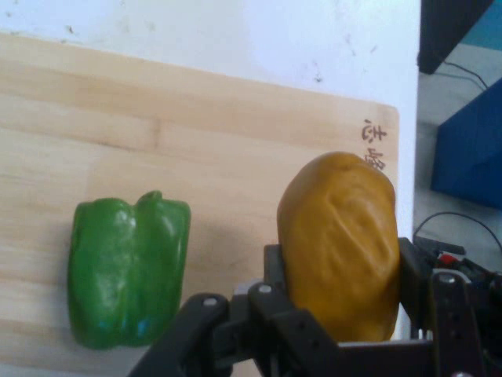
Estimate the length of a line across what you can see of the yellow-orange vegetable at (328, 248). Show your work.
Real size ~ 4.0 cm
Opposite edges: (283, 252), (397, 243)
Size in pixels = sqrt((397 - 283)**2 + (252 - 243)**2) = 114 px
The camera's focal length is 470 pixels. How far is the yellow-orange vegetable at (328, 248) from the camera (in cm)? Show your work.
Distance = focal length * real size / size in pixels = 470 * 4.0 / 114 = 16.5 cm
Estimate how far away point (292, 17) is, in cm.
37.9
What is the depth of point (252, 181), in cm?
33.5
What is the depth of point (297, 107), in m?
0.354
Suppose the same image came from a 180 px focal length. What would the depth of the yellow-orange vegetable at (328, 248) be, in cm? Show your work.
Distance = focal length * real size / size in pixels = 180 * 4.0 / 114 = 6.3 cm
